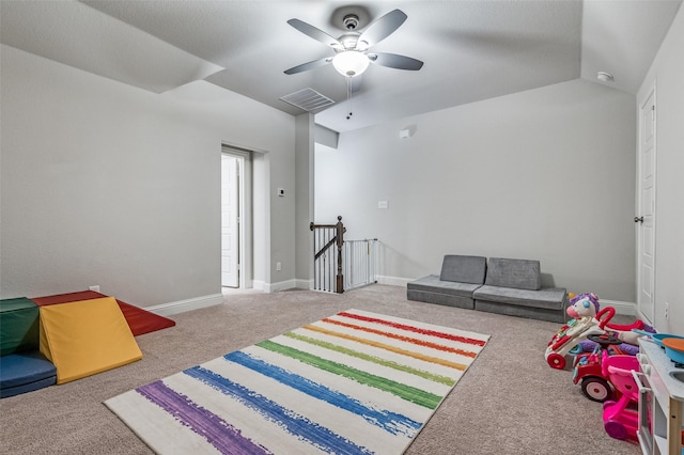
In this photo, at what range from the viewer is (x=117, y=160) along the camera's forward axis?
3.21 metres

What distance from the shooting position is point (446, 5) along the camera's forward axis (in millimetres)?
2484

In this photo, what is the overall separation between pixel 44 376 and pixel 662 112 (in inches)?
190

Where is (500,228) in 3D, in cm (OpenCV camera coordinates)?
(222, 1, 447)

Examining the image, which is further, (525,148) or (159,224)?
(525,148)

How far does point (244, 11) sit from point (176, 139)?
69.5 inches

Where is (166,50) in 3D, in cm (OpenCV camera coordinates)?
(-165, -166, 301)

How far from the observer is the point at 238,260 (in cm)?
509

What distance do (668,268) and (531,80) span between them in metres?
2.59

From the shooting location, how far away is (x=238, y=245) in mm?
5078

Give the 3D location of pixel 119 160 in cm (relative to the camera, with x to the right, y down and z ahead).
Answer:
(-225, -67, 322)

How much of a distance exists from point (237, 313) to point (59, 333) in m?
1.69

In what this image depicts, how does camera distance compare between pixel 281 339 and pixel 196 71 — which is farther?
pixel 196 71

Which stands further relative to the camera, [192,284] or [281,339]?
[192,284]

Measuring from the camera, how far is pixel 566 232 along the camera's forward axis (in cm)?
402

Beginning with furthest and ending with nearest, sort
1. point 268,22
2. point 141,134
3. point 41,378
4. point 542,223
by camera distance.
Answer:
point 542,223, point 141,134, point 268,22, point 41,378

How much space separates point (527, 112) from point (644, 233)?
6.49 feet

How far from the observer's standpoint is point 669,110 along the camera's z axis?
2371 mm

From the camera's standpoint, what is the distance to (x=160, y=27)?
271 cm

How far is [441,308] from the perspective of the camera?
13.0 ft

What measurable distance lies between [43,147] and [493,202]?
503 cm

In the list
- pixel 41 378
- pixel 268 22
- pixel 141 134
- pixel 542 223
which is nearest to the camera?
pixel 41 378

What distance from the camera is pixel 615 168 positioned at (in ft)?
12.2
